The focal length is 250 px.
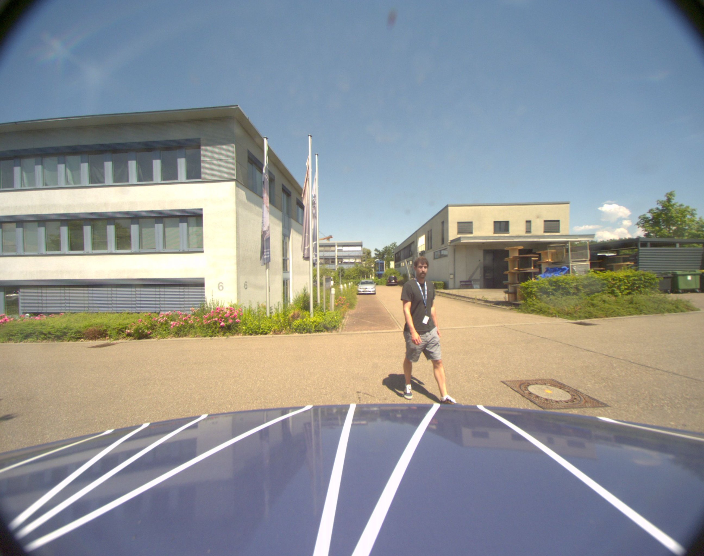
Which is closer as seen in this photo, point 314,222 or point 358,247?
point 314,222

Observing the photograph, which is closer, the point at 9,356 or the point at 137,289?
the point at 9,356

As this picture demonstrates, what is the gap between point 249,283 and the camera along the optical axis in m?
12.5

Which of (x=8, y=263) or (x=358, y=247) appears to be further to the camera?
(x=358, y=247)

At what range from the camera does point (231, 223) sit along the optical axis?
11211mm

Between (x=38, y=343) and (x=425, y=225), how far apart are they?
1443 inches

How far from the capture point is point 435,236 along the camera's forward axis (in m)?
31.4

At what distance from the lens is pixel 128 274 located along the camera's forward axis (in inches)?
463

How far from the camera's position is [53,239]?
12.2m

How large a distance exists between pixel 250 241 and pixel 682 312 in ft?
56.7

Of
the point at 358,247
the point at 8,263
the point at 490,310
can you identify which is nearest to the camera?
the point at 490,310

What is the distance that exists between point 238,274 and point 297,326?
550 centimetres

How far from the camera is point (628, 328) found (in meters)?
7.08

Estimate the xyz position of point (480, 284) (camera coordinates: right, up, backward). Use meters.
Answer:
(13.63, -0.37, -26.44)

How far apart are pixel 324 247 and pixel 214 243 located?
55.3m

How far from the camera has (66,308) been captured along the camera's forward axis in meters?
12.2

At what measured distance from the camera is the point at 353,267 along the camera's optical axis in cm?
4954

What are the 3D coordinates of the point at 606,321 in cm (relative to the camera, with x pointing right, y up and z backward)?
(810, -130, -792)

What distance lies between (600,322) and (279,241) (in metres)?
15.8

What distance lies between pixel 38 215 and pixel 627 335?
23.7 metres

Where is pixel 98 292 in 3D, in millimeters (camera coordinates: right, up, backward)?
(-12462, -563, -12071)

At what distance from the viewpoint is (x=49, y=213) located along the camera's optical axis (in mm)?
12032

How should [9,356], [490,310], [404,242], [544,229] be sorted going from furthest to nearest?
[404,242] → [544,229] → [490,310] → [9,356]
